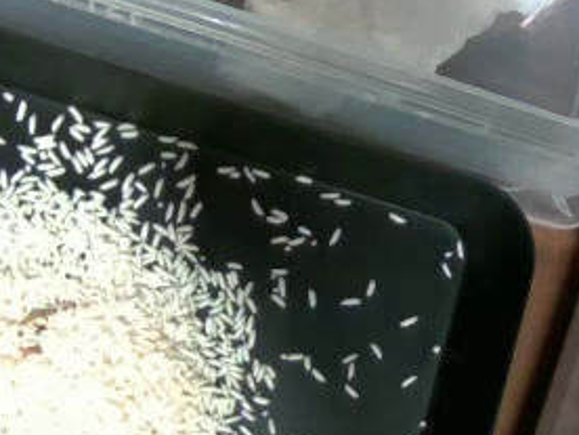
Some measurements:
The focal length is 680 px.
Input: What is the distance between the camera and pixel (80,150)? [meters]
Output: It's roughly 0.25 meters from the lens.
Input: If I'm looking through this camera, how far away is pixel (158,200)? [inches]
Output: The camera is 10 inches from pixel (158,200).
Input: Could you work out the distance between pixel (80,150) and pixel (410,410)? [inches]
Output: Estimated: 6 inches.
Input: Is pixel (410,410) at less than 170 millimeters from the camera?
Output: nope
